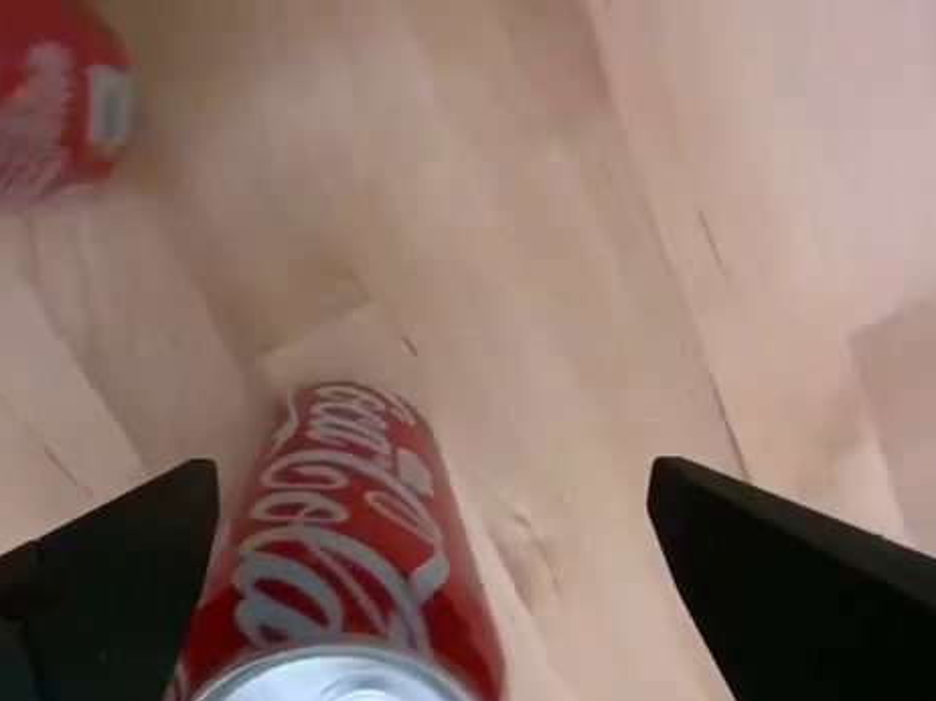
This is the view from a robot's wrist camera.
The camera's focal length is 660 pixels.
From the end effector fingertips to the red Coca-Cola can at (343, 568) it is 0.02m.
